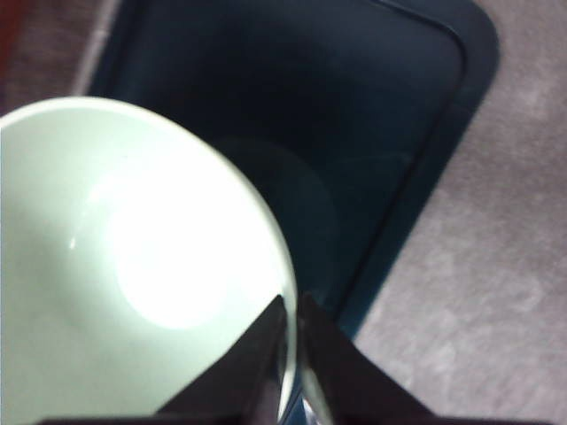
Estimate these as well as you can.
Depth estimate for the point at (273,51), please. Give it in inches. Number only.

6.8

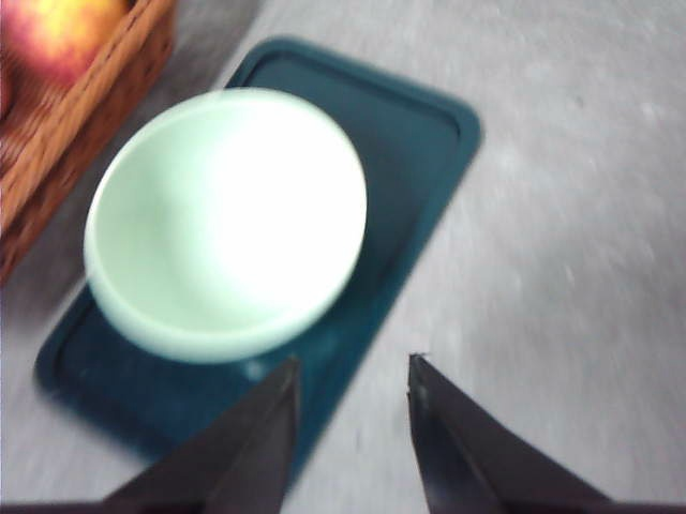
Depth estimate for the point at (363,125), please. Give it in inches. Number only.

11.9

